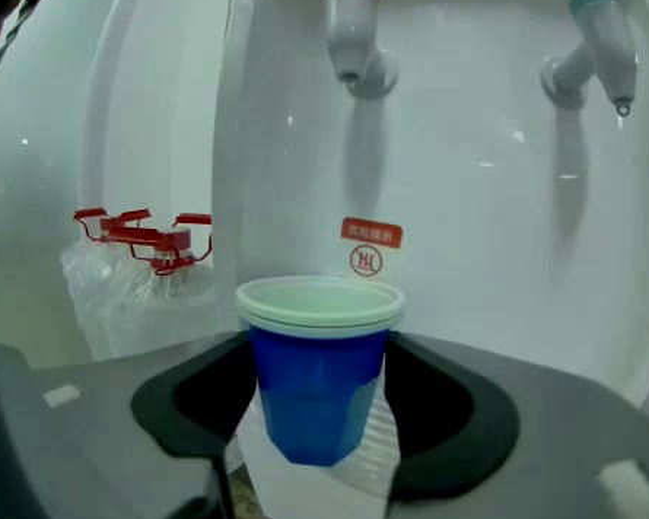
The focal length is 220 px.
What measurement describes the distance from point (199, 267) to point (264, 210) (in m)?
0.271

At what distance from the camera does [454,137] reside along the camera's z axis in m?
0.093

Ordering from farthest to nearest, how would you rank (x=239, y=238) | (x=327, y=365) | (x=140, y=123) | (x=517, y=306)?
1. (x=140, y=123)
2. (x=239, y=238)
3. (x=517, y=306)
4. (x=327, y=365)

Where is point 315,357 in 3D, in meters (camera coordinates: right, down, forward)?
(-0.003, 0.034, 0.075)

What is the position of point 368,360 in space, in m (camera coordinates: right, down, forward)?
(0.017, 0.039, 0.082)

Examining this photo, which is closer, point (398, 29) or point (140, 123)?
point (398, 29)

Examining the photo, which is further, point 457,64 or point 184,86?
point 184,86

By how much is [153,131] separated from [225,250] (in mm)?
740

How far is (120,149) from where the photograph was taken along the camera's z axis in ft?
1.517

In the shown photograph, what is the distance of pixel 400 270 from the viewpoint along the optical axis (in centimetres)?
12.3

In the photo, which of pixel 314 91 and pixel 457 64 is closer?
pixel 457 64

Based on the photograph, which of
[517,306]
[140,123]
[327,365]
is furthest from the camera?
[140,123]

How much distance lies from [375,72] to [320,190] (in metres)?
0.077

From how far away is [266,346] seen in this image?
3.15 inches

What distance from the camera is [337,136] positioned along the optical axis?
4.65 inches

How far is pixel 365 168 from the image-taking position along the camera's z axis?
11.7 cm

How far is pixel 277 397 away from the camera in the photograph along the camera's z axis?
8.4cm

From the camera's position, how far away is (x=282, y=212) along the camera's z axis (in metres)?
0.138

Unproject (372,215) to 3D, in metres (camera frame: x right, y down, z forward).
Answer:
(0.028, -0.025, 0.122)

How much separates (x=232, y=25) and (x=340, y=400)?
0.224 metres

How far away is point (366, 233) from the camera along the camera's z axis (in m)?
0.126

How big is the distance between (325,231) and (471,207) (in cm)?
8.4

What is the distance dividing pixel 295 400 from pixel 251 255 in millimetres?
93
